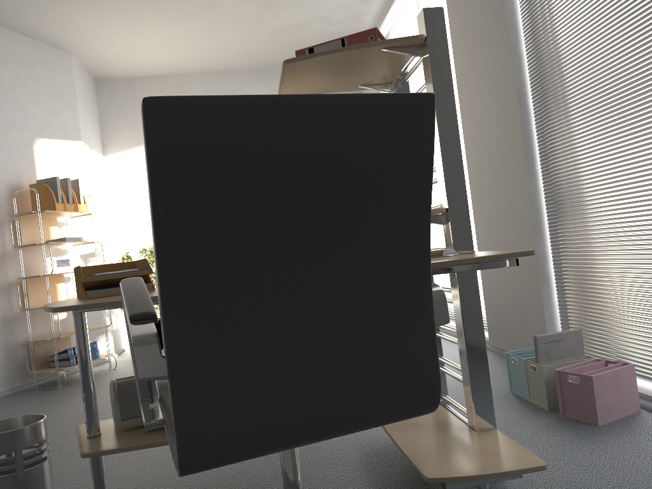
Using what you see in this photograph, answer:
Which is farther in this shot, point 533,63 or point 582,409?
point 533,63

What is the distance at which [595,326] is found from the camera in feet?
8.94

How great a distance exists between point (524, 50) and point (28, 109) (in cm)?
408

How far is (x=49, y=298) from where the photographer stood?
4.40 meters

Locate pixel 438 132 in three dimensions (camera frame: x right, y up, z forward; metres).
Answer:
(0.38, 0.38, 1.89)

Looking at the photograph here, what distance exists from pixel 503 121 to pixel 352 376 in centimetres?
264

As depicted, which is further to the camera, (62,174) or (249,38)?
(249,38)

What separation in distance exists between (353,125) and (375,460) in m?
1.54

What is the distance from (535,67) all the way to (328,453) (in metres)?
2.20

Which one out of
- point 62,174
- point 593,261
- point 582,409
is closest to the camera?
point 582,409

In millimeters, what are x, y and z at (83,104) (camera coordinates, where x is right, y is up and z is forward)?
(-2439, 1407, 5685)

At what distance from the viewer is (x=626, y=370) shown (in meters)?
2.25

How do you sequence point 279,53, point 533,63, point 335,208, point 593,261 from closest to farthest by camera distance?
point 335,208 → point 593,261 → point 533,63 → point 279,53

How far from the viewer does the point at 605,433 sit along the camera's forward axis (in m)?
2.09

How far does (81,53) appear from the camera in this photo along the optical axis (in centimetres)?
549

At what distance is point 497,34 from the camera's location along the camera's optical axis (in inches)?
126

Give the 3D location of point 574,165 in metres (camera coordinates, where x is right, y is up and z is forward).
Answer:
(1.20, 0.38, 2.74)

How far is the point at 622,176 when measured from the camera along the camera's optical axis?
2.40 meters

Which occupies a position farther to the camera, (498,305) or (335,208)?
(498,305)

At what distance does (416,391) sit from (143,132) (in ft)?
2.12

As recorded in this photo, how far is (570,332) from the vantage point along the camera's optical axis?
2.48 metres

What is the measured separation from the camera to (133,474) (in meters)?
2.26

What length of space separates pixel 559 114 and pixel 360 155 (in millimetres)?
2243
